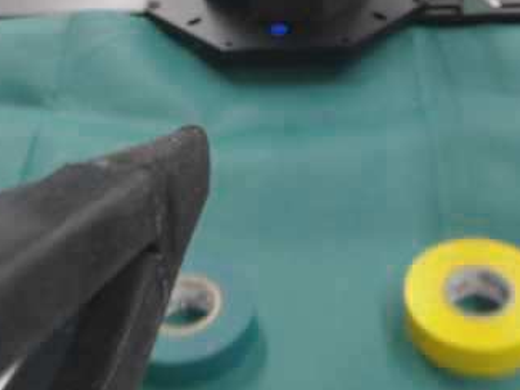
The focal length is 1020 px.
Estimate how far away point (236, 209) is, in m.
0.59
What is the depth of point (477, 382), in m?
0.50
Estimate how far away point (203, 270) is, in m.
0.53
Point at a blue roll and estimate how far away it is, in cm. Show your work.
Position in the image: (206, 331)
Edge pixels: (190, 382), (229, 266)
Size in pixels = √((229 − 190)² + (382 − 266)²) = 122 px
Physical size ≈ 6.4 cm
Distance = focal length × physical size ÷ size in pixels = 1020 × 6.4 ÷ 122 = 53.5 cm
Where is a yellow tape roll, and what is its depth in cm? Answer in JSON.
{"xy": [477, 294], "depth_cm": 53.3}
